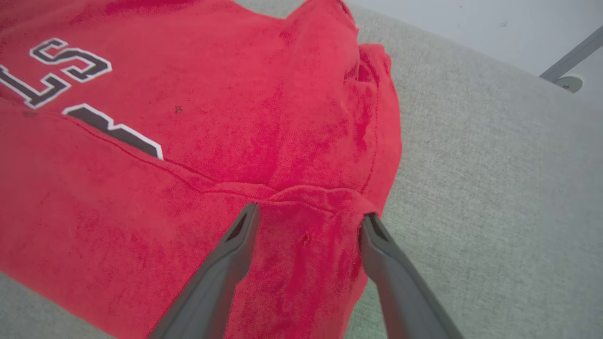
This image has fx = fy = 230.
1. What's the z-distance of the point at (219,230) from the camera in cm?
12.2 cm
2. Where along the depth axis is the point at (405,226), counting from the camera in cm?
14.3 cm
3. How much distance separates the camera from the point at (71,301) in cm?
11.0 cm
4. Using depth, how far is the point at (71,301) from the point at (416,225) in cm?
19.3 cm
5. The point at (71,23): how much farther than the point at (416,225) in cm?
2.7 cm
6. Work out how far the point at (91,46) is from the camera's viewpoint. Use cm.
16.2 cm
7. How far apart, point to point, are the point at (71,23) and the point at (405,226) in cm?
28.7 cm
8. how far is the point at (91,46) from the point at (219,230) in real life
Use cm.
17.0 cm
